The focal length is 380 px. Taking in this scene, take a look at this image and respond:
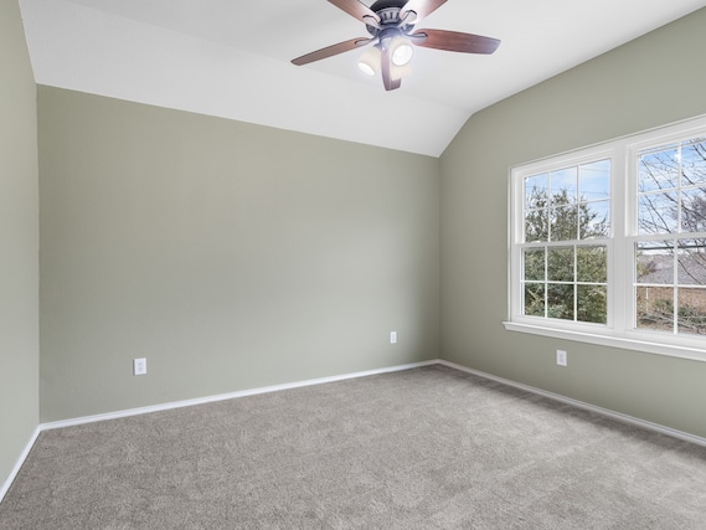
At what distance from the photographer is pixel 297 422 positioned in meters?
2.63

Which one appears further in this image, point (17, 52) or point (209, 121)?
point (209, 121)

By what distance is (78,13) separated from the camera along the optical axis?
219 cm

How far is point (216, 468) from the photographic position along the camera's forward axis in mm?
2026

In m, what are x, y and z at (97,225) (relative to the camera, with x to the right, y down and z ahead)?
(-1.83, -0.28, 2.62)

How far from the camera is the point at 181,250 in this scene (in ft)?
9.54

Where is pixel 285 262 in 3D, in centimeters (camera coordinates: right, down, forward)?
(-61, -2, 338)

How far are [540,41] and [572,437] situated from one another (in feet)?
8.71

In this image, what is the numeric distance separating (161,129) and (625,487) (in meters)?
3.66

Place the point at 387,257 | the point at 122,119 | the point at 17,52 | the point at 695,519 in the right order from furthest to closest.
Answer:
the point at 387,257, the point at 122,119, the point at 17,52, the point at 695,519

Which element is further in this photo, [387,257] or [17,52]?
[387,257]

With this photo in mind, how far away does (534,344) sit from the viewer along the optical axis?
10.9 feet

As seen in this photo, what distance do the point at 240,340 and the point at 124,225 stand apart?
126 cm

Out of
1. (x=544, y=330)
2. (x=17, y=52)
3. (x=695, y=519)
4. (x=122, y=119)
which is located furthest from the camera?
(x=544, y=330)

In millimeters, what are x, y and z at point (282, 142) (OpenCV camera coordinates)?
(-640, -1104, 3358)

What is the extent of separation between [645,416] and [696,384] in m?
0.39

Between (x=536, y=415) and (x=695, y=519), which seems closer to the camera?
(x=695, y=519)

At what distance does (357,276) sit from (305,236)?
26.9 inches

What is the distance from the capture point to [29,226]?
223 cm

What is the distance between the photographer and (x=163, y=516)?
1.62 m

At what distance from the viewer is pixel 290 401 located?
304cm

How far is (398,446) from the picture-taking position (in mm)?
2311

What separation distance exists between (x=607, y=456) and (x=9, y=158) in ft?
11.9
